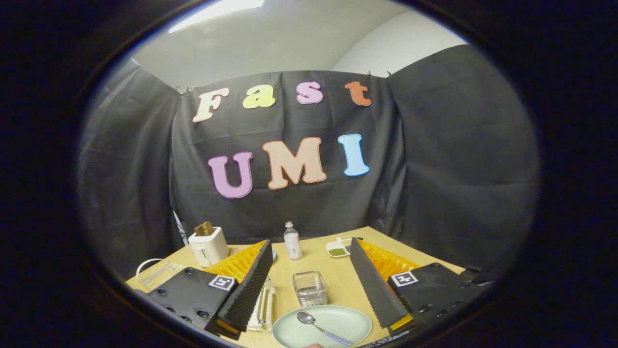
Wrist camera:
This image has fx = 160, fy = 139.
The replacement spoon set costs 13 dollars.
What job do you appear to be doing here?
I seem to be handling tableware on a table, perhaps setting up or tidying a place setting.

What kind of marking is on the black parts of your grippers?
Square black-and-white tags

Is the distance from the camera to the bottle at column 292, row 240 smaller than the distance from the camera to the surface at column 262, row 155?
Yes.

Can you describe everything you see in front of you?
I see a light wooden table with a pale green plate, a spoon, a small square container, a bottle and a white appliance on it. Black cloth hangs around the table, with colourful letters spelling "Fast UMI" on it. Two grippers with orange and black fingers reach in from the left and right.

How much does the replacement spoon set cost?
The replacement spoon set costs 13 dollars.

Give me the difference in range between the surface at column 384, row 104 and the surface at column 186, row 161, the first being farther.
18.7 centimetres.

I need the actual distance from the surface at column 335, row 161 to the bottle at column 292, row 240, not the on-screen one.
61.6 centimetres.

